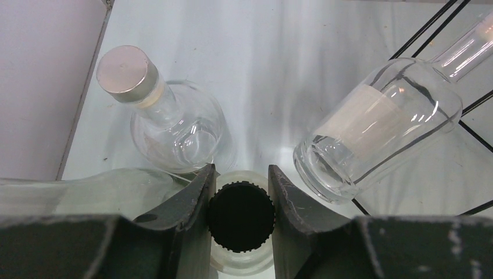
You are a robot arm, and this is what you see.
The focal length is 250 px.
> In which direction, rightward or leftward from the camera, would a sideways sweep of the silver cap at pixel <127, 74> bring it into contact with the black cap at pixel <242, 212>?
Rightward
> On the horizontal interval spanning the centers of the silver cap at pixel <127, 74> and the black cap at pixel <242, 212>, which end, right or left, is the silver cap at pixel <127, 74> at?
Left
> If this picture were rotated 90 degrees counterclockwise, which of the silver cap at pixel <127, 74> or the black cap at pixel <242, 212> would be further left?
The silver cap
